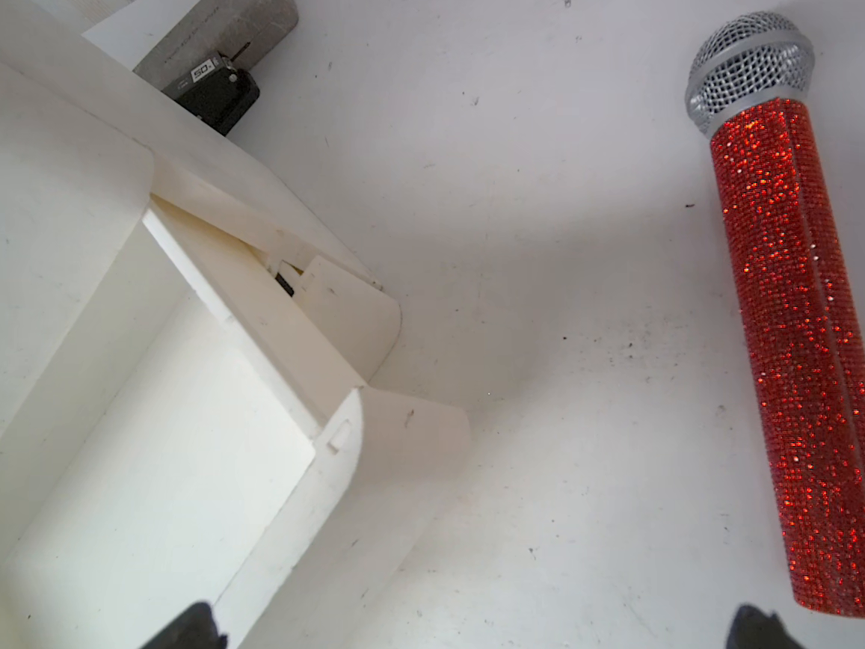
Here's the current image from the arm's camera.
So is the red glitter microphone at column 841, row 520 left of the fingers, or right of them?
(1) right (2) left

1

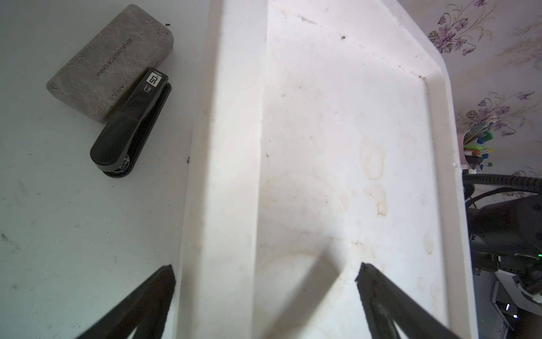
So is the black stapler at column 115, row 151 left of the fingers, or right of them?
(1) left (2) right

1

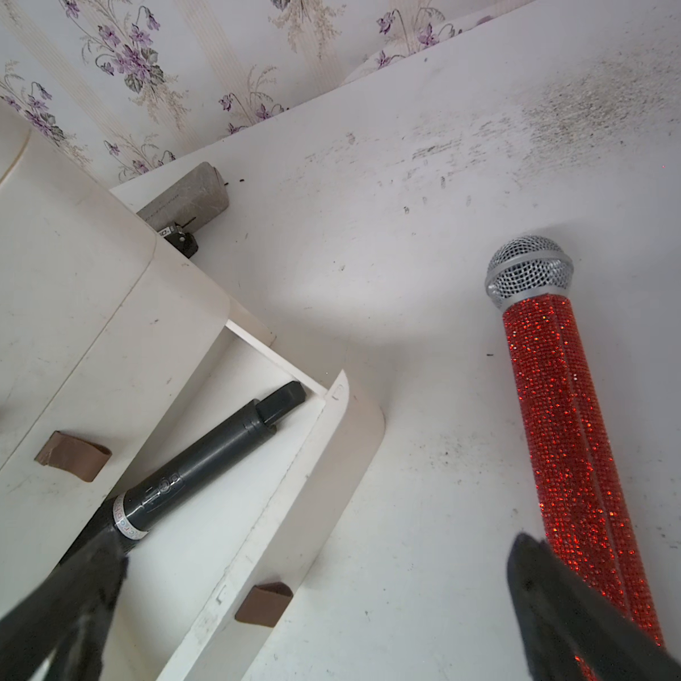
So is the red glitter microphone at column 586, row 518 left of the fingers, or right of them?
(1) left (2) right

2

